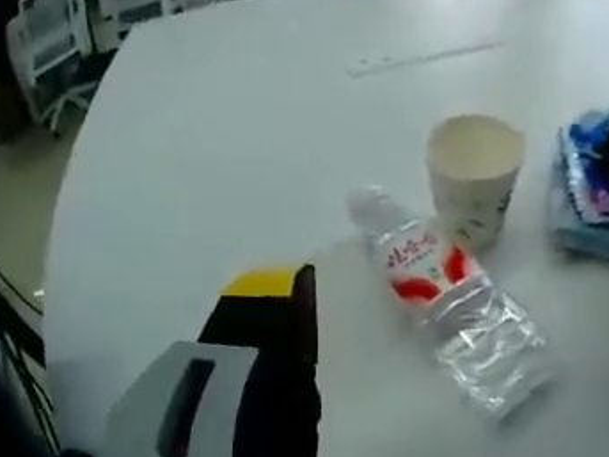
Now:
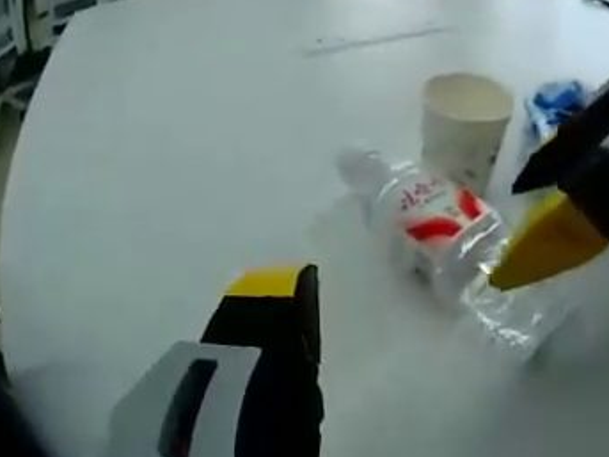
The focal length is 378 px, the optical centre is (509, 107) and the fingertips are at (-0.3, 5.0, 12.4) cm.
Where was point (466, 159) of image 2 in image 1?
[471, 211]
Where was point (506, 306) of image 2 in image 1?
[487, 365]
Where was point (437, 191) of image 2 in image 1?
[425, 250]
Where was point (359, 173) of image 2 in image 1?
[369, 215]
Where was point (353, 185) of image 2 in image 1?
[362, 225]
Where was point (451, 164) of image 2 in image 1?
[457, 215]
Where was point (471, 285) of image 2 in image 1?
[448, 344]
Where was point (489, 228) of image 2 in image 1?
[467, 294]
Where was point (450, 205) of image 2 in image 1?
[434, 266]
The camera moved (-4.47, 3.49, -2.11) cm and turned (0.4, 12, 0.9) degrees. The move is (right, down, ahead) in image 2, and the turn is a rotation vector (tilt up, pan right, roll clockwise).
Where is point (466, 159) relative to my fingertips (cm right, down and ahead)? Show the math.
Match in image 1: (471, 211)
Lens distortion: small
With the camera's turn undone = (471, 211) rotated by (-0.4, -12, -0.9) degrees = (390, 220)
Disparity in x = 390 - 466 = -76 px
Pixels from centre = 390 - 509 = -119 px
Depth = (focal length * move right - pixels from centre * move ahead) / disparity = (378 * (-4.47) - (-119) * (-2.11)) / (-76) = (-1689.66 - 251.09) / (-76) = -1940.75 / (-76) = 25.5 cm
Right of the camera = (x - centre x) * depth / focal length = (466 - 509) * 25.5 / 378 = -2.9 cm
Down from the camera = (y - centre y) * depth / focal length = (159 - 107) * 25.5 / 378 = 3.5 cm
Offset = (right, down, depth) - fingertips = (-2.9, 3.5, 25.5) - (-0.3, 5.0, 12.4) = (-2.6, -1.5, 13.1) cm
Would closing now pinch that exact spot? no
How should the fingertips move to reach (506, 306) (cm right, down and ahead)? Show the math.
Match in image 1: (487, 365)
Lens distortion: large, but it mostly cancels out here
With the camera's turn undone = (487, 365) rotated by (-0.4, -12, -0.9) degrees = (409, 379)
Disparity in x = 409 - 506 = -97 px
Pixels from centre = 409 - 509 = -100 px
Depth = (focal length * move right - pixels from centre * move ahead) / disparity = (378 * (-4.47) - (-100) * (-2.11)) / (-97) = (-1689.66 - 211) / (-97) = -1900.66 / (-97) = 19.6 cm
Right of the camera: about -0.1 cm
Down from the camera: about 11.4 cm
Offset = (right, down, depth) - fingertips = (-0.1, 11.4, 19.6) - (-0.3, 5.0, 12.4) = (0.2, 6.4, 7.2) cm
Would closing now pinch that exact spot? no
